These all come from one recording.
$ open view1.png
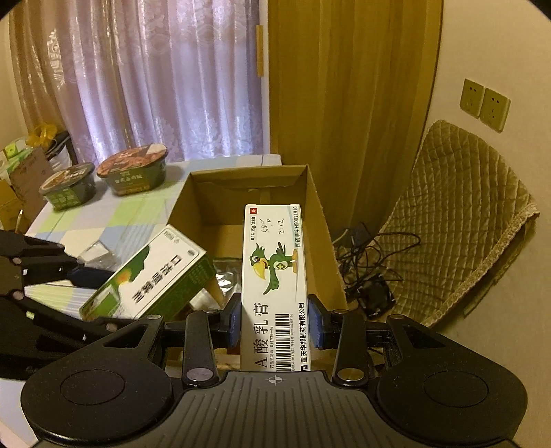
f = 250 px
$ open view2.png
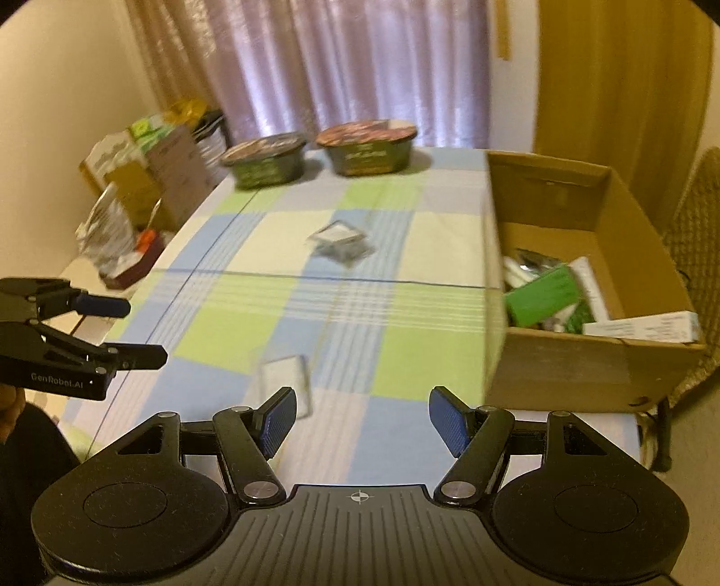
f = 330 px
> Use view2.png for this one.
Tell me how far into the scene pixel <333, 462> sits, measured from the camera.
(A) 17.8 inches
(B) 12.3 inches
(B)
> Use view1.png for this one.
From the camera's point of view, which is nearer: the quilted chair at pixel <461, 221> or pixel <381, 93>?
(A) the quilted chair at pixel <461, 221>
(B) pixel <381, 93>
(A)
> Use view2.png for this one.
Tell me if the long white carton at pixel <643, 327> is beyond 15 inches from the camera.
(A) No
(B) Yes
(A)
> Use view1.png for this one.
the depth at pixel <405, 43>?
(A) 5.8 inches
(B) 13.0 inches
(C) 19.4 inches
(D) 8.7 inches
(C)
